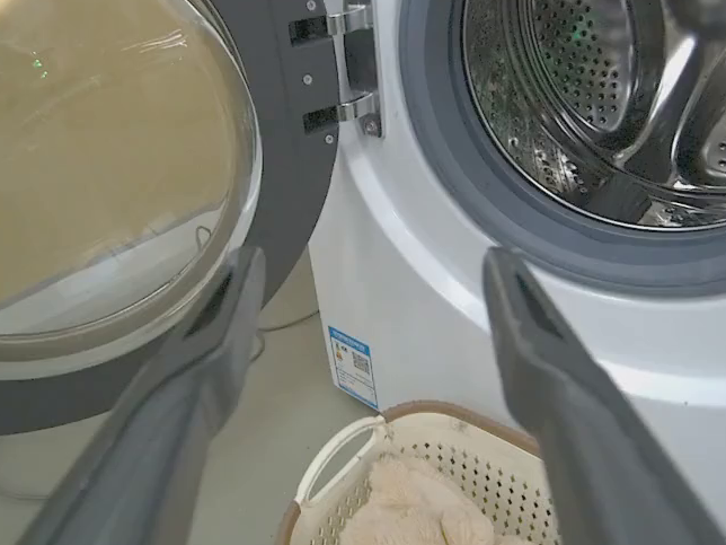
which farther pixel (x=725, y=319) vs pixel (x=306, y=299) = pixel (x=306, y=299)
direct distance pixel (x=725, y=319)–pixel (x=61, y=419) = 51.0 centimeters
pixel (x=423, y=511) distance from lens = 49.7 centimeters
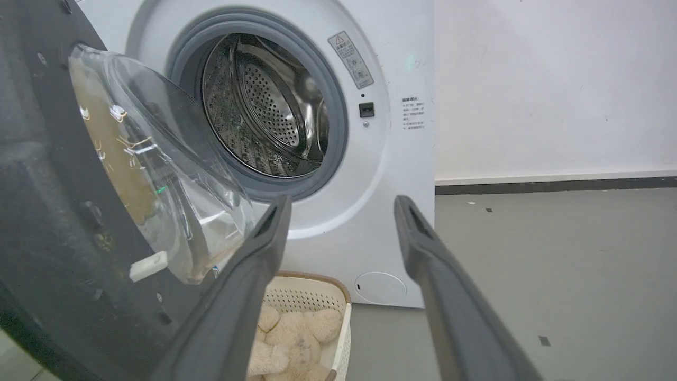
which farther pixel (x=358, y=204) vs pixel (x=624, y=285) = pixel (x=624, y=285)
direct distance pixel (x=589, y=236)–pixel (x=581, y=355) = 39.0 centimeters
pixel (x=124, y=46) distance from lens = 41.6 centimeters
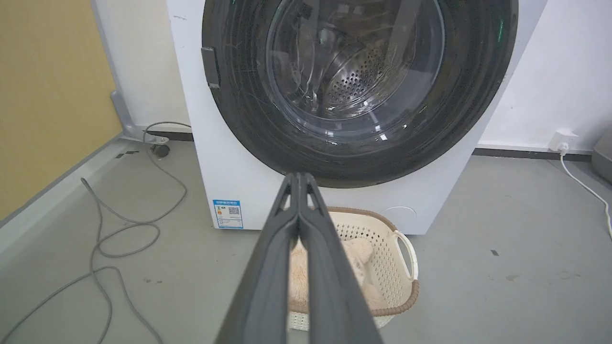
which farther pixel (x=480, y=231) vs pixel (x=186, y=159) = pixel (x=186, y=159)
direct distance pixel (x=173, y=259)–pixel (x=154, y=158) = 55.0 centimeters
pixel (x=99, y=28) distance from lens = 80.4 centimeters
